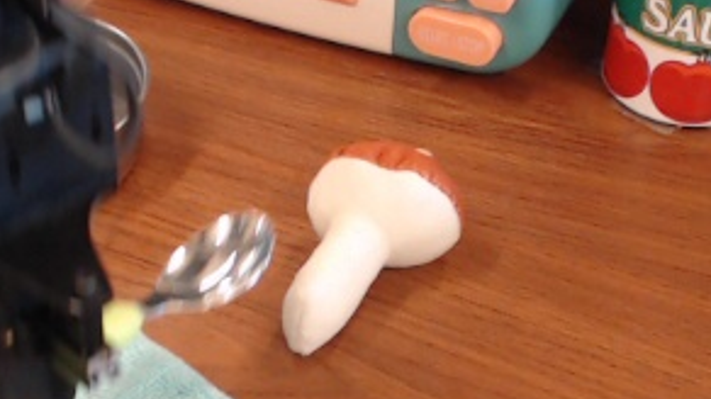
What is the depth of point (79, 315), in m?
0.354
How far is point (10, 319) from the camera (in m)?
0.368
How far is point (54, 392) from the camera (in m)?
0.407
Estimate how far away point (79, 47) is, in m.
0.354
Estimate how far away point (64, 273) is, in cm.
35.5
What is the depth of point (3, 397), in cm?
38.4
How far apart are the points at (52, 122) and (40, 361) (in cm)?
6.9
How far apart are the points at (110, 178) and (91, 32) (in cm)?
4.0
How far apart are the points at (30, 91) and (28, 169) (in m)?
0.021
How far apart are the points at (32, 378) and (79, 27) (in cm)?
9.6
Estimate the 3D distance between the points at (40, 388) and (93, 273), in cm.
5.9
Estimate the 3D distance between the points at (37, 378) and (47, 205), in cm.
5.1
